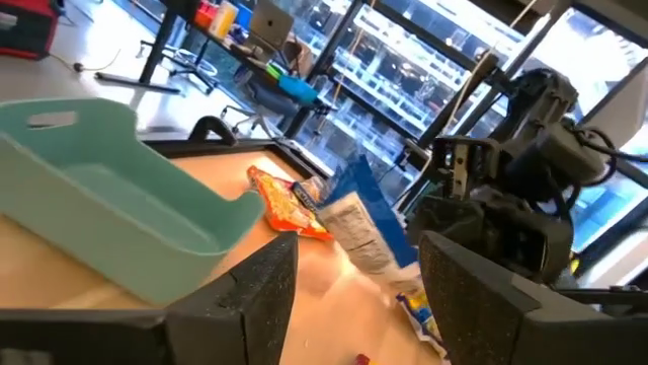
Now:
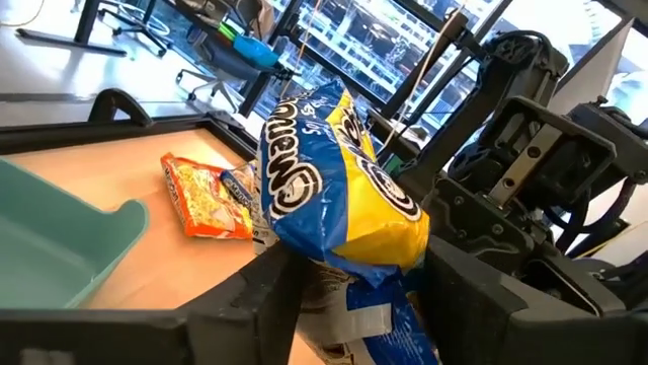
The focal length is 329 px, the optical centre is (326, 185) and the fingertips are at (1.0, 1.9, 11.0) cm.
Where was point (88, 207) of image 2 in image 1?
[216, 194]
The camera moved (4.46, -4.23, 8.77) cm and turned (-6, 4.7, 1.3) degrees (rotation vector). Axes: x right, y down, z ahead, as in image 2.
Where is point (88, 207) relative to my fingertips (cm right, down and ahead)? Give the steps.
In image 1: (216, 194)
Lens distortion: small
With the camera's turn undone = (216, 194) rotated by (6, -4.7, -1.3) degrees = (185, 162)
Shift in x = 185 - 88 = 97 px
Pixels from centre = 185 - 326 = -141 px
Depth = (focal length * move right - pixels from centre * move ahead) / shift = (329 * 4.46 - (-141) * 8.77) / 97 = (1467.34 - (-1236.57)) / 97 = 2703.91 / 97 = 27.9 cm
Right of the camera: about -20.5 cm
Down from the camera: about 1.8 cm
Offset = (right, down, depth) - fingertips = (-20.5, 1.8, 27.9) - (1.0, 1.9, 11.0) = (-21.5, -0.1, 16.9) cm
Between the fingers? no
